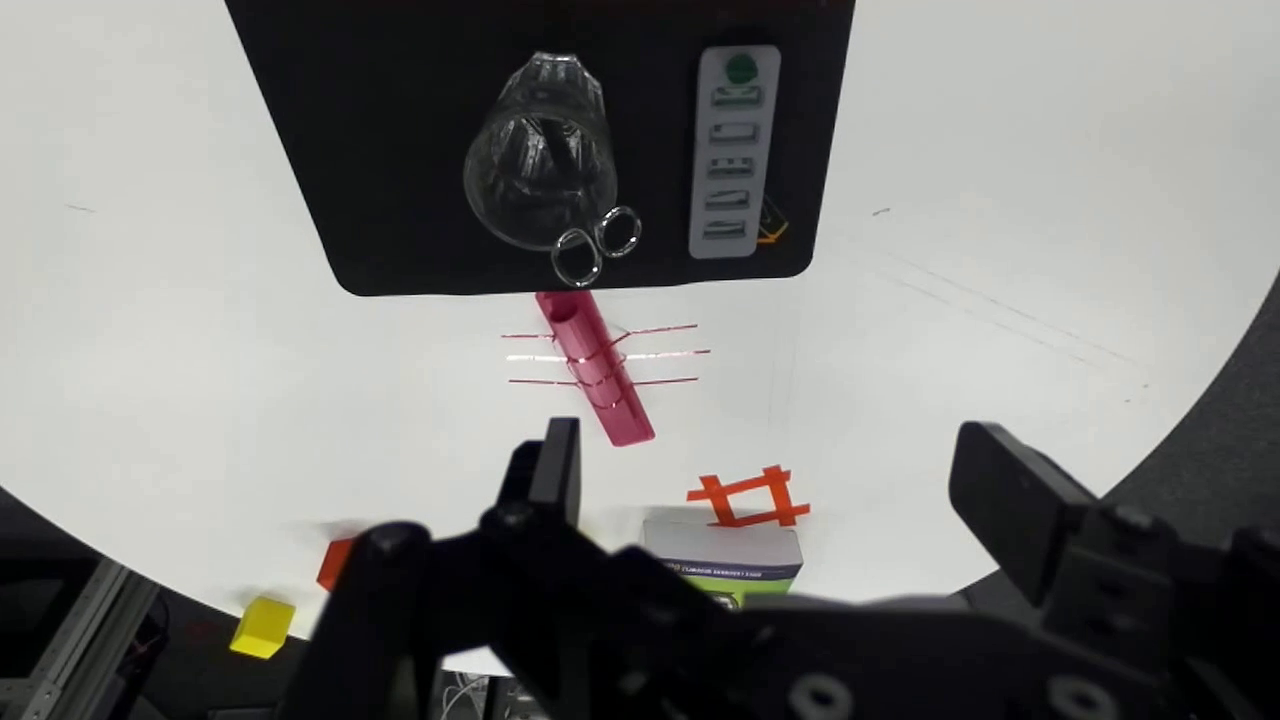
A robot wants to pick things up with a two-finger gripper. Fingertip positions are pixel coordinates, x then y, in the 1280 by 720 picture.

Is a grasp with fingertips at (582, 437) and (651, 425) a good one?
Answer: No

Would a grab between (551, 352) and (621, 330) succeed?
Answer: Yes

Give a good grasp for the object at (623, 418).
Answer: [[558, 369], [649, 387]]

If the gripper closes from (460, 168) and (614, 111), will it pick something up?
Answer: Yes

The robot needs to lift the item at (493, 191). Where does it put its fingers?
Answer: [[465, 126], [625, 159]]

